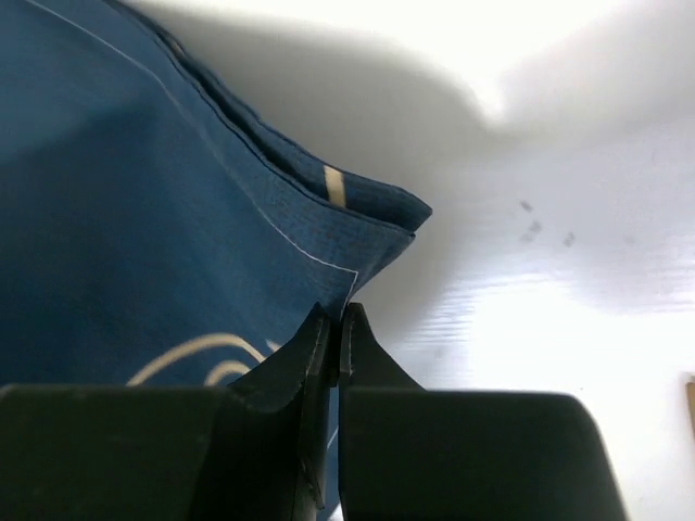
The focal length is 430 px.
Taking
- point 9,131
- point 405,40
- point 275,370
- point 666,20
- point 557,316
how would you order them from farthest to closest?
1. point 9,131
2. point 557,316
3. point 405,40
4. point 666,20
5. point 275,370

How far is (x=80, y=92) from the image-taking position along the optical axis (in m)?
0.217

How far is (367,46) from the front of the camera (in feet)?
0.575

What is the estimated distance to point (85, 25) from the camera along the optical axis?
7.96 inches

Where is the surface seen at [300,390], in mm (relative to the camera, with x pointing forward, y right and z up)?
(74, -10, -23)

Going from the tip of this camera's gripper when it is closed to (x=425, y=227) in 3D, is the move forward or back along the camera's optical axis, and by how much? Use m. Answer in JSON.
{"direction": "forward", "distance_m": 0.050}

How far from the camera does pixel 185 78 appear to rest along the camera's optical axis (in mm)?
188

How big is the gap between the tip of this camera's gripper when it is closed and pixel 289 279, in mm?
69

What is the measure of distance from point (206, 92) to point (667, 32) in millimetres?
174

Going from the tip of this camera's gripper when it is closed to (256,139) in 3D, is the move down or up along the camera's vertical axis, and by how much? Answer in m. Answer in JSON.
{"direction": "up", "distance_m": 0.067}

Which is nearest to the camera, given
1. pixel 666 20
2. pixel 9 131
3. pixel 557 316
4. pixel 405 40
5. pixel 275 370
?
pixel 275 370

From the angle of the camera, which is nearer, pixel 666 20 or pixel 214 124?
pixel 666 20

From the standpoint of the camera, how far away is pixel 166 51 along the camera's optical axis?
190 millimetres

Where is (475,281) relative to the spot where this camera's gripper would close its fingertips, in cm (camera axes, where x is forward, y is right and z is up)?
(5.1, 6.1, 0.8)

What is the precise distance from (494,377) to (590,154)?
11.8cm

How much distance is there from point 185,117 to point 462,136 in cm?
13.2

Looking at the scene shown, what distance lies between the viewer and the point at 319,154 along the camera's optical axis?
0.205m

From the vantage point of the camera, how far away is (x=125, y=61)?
0.674 feet

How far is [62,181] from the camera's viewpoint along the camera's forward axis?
0.782 ft

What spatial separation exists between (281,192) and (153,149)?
0.112 meters

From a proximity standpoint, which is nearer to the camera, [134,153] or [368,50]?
[368,50]

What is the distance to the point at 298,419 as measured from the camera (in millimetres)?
61

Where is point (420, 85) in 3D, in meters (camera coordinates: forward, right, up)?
(0.173, 0.026, 0.070)

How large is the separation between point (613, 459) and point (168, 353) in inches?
9.89

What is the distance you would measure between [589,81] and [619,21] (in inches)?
0.77

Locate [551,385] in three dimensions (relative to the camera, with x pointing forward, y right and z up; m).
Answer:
(0.207, 0.095, -0.063)
